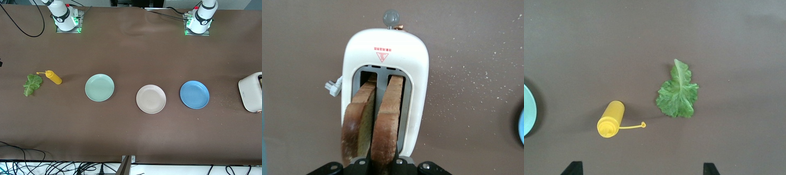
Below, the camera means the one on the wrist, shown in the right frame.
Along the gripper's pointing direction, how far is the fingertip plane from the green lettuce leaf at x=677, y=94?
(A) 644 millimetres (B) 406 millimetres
(B) 406 millimetres
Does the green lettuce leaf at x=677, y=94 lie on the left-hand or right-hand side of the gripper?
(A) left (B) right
(B) right
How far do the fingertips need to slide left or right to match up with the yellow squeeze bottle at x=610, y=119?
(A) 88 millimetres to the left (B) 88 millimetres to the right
(A) 88 millimetres to the left
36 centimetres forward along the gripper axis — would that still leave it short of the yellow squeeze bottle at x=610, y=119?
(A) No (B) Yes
(A) No
